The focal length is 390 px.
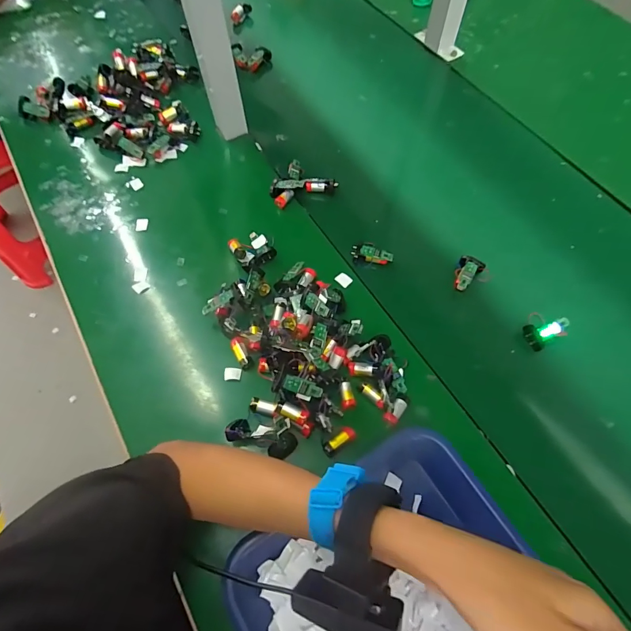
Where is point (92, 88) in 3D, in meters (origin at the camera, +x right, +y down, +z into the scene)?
(-0.396, -0.402, 0.699)

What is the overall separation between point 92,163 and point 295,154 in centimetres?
31.7

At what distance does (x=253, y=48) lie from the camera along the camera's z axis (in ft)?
2.473

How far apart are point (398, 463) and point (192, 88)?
2.303 feet

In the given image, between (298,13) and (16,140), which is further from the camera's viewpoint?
(298,13)

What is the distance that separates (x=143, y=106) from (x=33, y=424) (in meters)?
1.095

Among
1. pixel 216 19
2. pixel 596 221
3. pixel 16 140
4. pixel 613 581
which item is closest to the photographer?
pixel 216 19

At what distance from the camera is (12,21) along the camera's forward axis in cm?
80.0

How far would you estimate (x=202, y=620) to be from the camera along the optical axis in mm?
351

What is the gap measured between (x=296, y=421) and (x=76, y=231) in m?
0.414

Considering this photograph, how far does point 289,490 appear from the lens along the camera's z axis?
0.334 m

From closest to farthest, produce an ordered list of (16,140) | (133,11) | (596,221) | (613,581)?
(596,221)
(16,140)
(613,581)
(133,11)

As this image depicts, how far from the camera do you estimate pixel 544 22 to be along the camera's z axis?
0.775m

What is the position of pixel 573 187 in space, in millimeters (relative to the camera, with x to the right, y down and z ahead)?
(390, -192, 602)

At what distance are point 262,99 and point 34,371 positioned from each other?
1.157 m

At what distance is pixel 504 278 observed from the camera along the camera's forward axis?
0.673 metres

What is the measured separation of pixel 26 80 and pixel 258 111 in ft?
1.472

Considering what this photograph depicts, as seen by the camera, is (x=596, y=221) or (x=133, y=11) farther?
(x=133, y=11)

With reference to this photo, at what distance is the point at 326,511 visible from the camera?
26.2cm

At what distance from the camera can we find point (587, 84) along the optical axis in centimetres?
69.7

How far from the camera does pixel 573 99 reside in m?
0.684

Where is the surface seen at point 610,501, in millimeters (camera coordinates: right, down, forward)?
(549, 347, 729)

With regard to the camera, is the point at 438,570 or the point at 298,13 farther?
the point at 298,13
